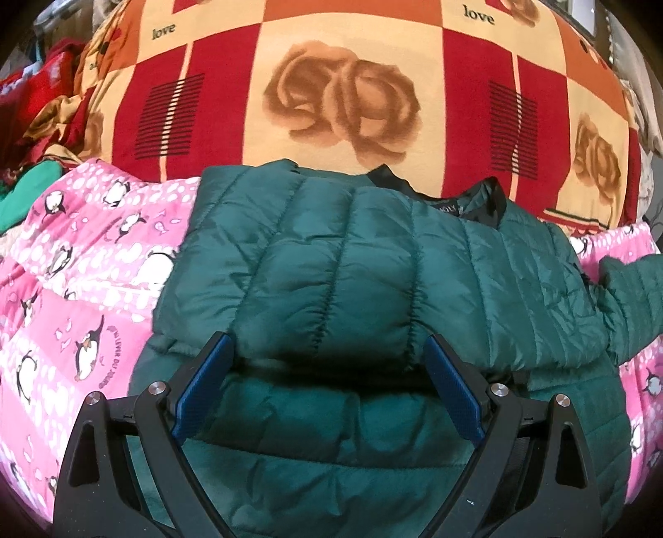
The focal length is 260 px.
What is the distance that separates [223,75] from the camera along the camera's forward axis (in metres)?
0.265

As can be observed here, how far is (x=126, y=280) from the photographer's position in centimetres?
17.3

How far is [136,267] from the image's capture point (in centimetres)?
18.2

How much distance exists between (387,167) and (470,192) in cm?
11.6

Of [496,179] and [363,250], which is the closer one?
[363,250]

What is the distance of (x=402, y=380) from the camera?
0.124m

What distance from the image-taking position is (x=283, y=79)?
0.261m

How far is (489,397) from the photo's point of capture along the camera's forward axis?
65 mm

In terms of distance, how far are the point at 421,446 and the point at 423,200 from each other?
0.770ft

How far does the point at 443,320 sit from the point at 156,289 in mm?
208

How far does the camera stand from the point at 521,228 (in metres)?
0.244

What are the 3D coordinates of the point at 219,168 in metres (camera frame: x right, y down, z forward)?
(-0.102, -0.096, 0.209)

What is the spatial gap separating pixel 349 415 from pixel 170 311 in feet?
0.377

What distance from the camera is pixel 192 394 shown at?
0.070 metres

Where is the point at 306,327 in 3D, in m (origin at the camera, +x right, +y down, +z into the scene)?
(-0.011, 0.027, 0.123)

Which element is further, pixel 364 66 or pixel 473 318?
pixel 364 66

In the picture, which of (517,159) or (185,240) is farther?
(517,159)

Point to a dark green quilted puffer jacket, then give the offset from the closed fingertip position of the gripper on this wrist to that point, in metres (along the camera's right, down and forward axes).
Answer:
(352, 257), offset (0.015, -0.044, 0.025)

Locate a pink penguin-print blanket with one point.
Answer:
[83, 269]
